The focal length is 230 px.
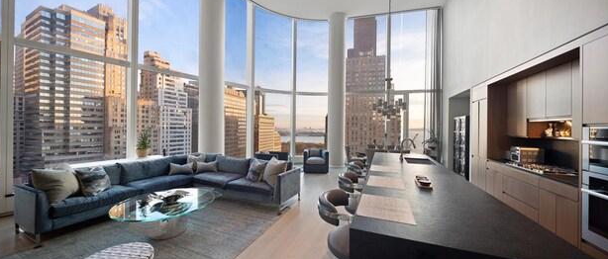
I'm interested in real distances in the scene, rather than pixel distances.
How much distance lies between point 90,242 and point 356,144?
268 inches

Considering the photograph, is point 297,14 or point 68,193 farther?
point 297,14

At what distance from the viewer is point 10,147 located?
3.38 metres

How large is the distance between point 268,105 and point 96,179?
4.95 meters

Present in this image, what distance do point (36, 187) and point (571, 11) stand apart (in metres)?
6.09

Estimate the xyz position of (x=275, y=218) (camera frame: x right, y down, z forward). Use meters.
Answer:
(-0.42, 1.32, 3.35)

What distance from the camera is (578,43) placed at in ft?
6.96

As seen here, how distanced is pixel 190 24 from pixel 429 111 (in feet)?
23.7

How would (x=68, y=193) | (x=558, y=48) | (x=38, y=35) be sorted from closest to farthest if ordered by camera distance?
(x=558, y=48) < (x=68, y=193) < (x=38, y=35)

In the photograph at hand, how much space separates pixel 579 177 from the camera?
6.88ft

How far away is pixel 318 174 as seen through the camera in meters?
6.43

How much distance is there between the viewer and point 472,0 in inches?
180

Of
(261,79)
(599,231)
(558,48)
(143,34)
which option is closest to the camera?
(599,231)

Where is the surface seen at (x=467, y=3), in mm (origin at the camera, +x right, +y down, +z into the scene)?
(3479, -2682, 4837)

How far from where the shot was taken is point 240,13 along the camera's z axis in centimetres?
671

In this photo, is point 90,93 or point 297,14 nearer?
point 90,93

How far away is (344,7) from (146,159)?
654cm

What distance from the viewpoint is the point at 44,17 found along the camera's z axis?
3.72m

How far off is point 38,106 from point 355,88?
24.4 ft

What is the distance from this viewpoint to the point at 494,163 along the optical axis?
12.1ft

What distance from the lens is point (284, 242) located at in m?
2.69

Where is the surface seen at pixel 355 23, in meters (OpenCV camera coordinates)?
(1.76, -3.61, 7.71)

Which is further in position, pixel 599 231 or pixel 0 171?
pixel 0 171
